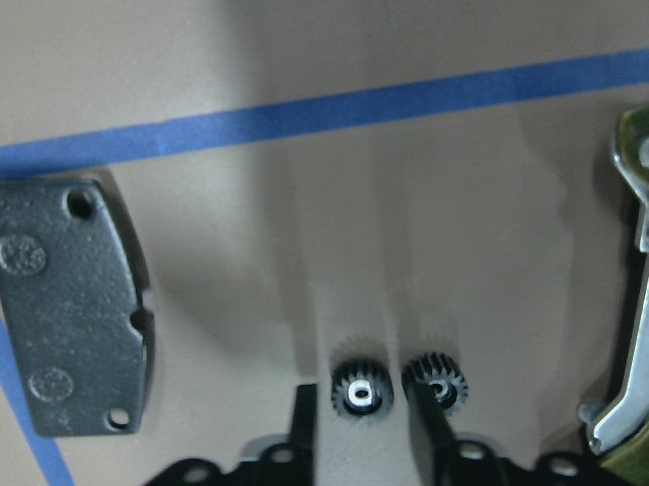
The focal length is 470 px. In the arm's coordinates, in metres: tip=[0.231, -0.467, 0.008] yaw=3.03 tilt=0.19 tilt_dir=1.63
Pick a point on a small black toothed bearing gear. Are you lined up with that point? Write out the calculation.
Small black toothed bearing gear: pixel (361, 388)
Where the gripper would land: (361, 398)
Offset right in the picture ≈ 0.000 m
Offset up in the picture ≈ 0.004 m
Picture right, in the arm's axes = (cos(yaw), sin(yaw)) = (cos(3.03), sin(3.03)) = (-0.994, 0.111)
Picture up, in the arm's axes = (-sin(yaw), cos(yaw)) = (-0.111, -0.994)
Move = offset right · picture right + offset up · picture up = 0.000 · (-0.994, 0.111) + 0.004 · (-0.111, -0.994) = (0.000, -0.004) m
Goal = tip + move = (0.231, -0.467) + (0.000, -0.004) = (0.231, -0.471) m
Length of the move = √(0.000² + (-0.004)²) = 0.004 m
Lined up (within 0.02 m)? 0.004 < 0.02, so yes
